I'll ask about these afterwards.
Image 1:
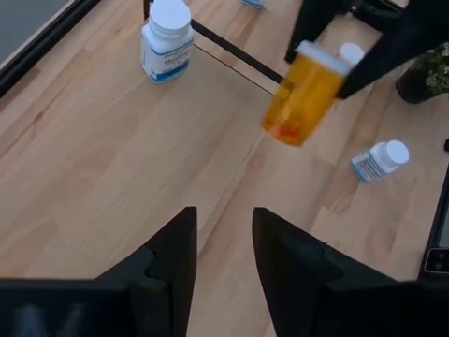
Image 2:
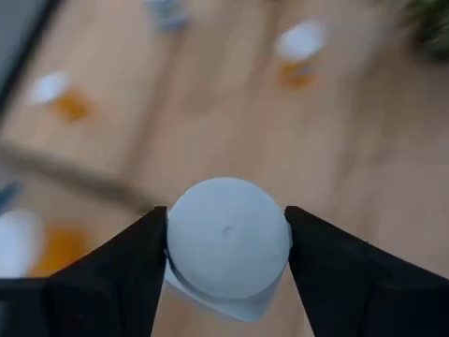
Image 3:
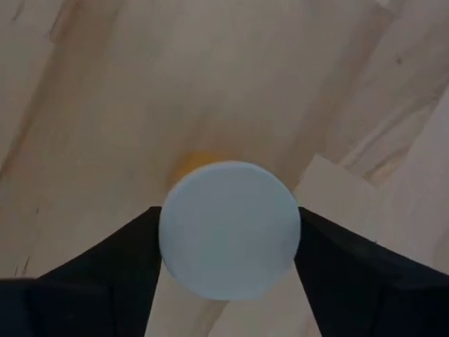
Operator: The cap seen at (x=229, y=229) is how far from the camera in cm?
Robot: It's about 9.3 cm away.
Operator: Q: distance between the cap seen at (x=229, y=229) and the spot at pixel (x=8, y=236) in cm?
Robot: About 12.7 cm.
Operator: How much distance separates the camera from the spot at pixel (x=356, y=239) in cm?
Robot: It's 8.2 cm away.
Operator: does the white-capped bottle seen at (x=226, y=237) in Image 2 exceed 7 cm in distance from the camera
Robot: Yes.
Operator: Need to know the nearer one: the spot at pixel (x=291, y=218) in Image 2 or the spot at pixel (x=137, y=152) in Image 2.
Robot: The spot at pixel (x=291, y=218) in Image 2, it seems.
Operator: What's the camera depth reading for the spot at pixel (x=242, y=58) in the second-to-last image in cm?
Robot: The depth is 44.2 cm.
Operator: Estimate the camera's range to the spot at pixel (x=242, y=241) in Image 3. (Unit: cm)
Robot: Around 9.3 cm.
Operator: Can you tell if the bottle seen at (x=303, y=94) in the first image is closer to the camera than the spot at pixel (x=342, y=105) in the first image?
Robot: Yes.
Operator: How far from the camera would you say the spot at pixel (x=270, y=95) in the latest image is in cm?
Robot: 15.6 cm, roughly.
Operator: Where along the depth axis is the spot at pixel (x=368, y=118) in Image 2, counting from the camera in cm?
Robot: The camera is 39.1 cm from the spot at pixel (x=368, y=118) in Image 2.
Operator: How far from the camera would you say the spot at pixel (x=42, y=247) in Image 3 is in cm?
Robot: Estimated at 15.1 cm.
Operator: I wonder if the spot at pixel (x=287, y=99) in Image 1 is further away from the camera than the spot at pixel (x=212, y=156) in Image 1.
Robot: No.
